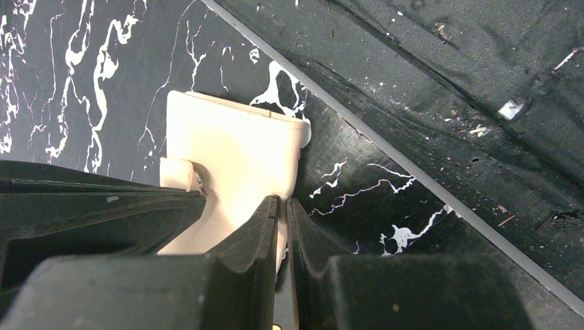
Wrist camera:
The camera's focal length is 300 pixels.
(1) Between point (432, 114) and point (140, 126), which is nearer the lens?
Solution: point (432, 114)
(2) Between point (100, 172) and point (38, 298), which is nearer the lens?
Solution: point (38, 298)
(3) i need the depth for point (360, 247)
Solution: 5.5 inches
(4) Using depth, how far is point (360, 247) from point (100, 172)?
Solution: 8.5 inches
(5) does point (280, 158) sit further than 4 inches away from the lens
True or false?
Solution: true
